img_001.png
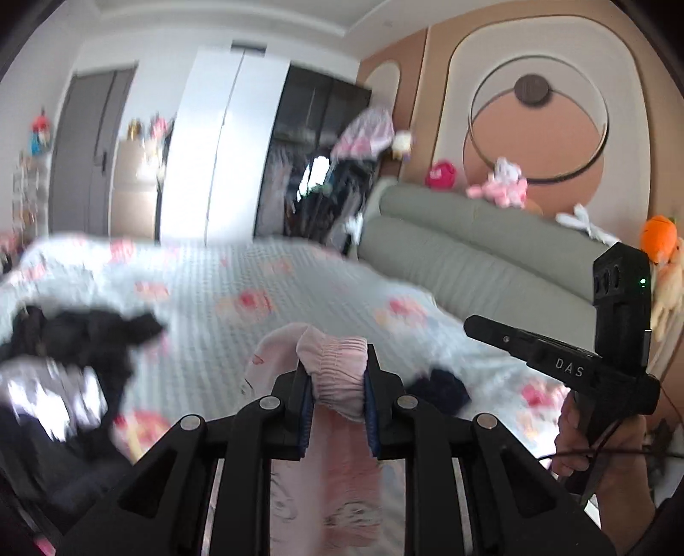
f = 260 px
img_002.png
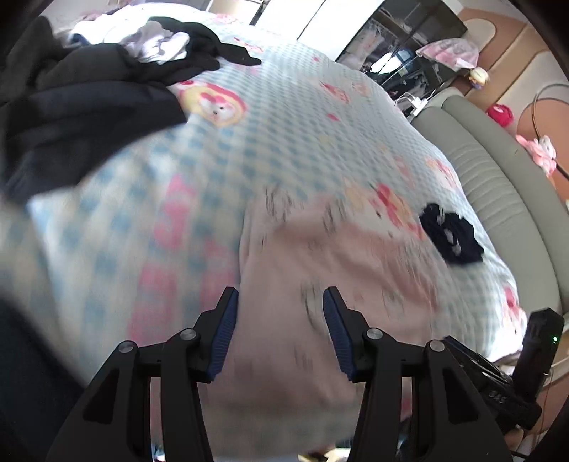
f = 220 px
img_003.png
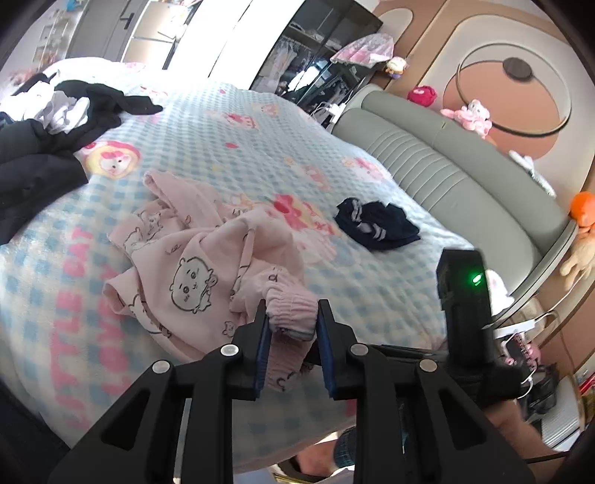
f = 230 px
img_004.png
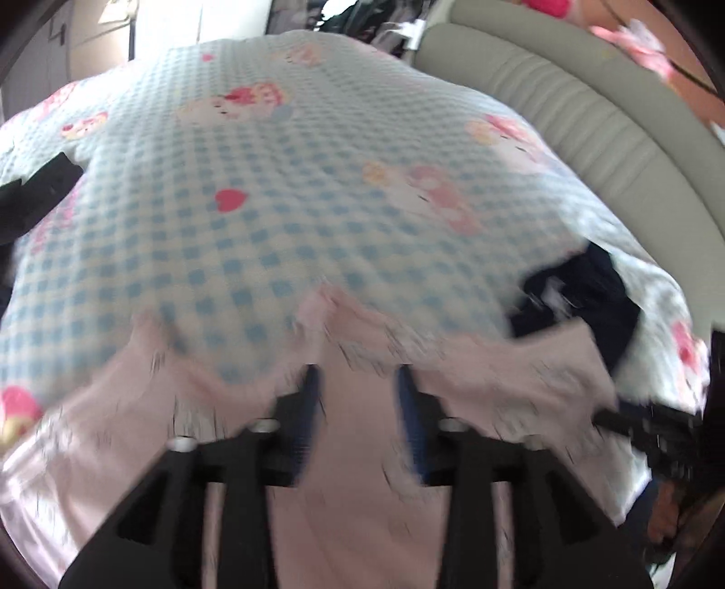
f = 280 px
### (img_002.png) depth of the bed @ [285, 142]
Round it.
11 in from the camera.

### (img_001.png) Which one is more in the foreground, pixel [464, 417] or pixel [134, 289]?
The closer one is pixel [464, 417].

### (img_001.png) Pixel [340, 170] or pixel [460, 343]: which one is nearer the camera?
Pixel [460, 343], I think.

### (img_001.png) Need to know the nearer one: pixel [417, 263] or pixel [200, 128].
Pretty sure it's pixel [417, 263].

